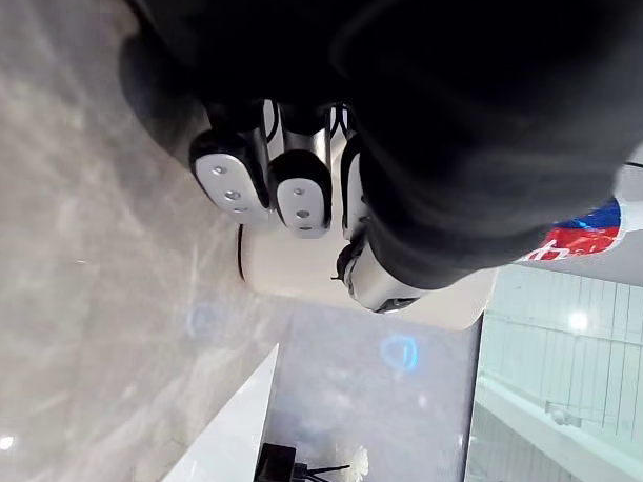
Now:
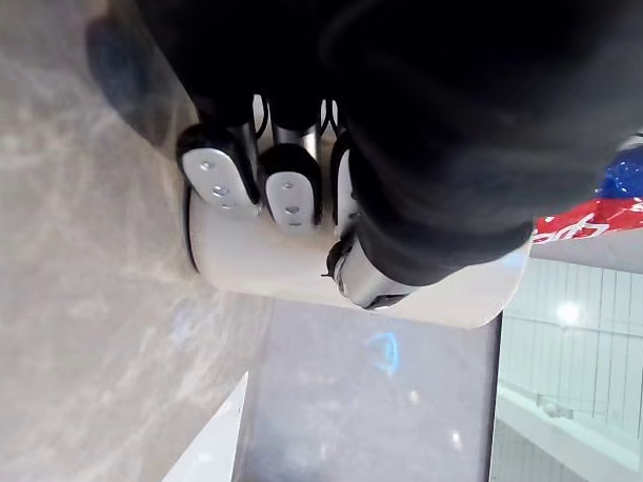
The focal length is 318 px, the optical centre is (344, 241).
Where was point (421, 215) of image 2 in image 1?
on the gripper
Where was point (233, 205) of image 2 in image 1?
moved
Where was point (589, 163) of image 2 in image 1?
on the gripper
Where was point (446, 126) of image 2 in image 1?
on the gripper
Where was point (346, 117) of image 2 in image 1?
on the gripper
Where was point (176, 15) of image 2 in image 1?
on the gripper
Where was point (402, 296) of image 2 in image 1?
on the gripper
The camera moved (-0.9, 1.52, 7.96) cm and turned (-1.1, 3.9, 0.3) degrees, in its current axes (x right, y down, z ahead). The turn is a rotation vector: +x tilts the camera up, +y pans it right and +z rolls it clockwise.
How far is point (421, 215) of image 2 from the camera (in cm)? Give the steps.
Match in image 1: it moves with the camera, so can't triangulate
Depth by eye ≈ 6.8 cm
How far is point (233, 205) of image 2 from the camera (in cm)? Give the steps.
Match in image 1: it moved, so can't triangulate
Depth by eye ≈ 11.0 cm
